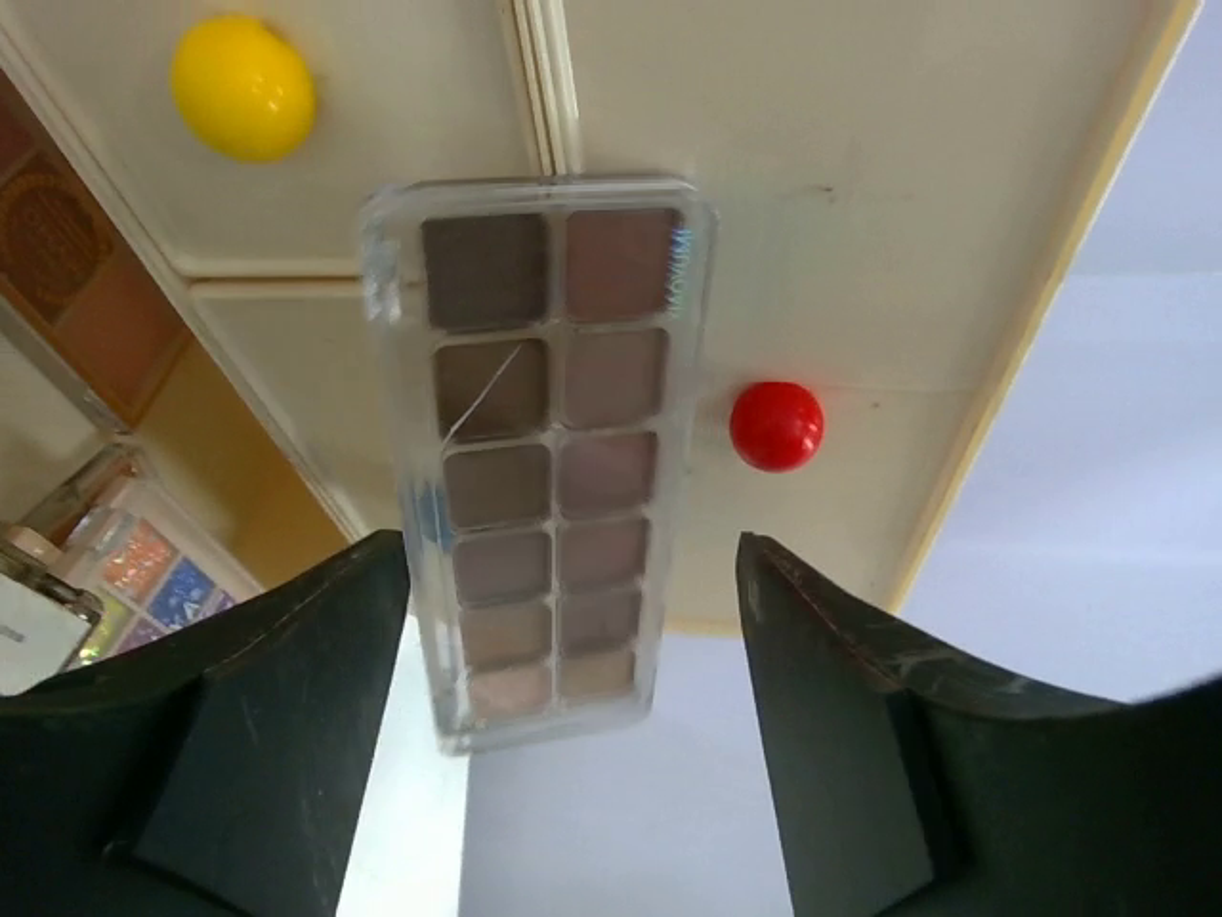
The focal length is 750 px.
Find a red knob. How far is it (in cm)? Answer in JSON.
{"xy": [776, 425], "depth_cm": 15.2}
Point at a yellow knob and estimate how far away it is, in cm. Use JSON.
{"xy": [243, 86], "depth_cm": 10.5}
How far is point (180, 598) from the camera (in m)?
0.212
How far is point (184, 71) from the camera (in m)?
0.105
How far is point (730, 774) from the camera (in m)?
0.625
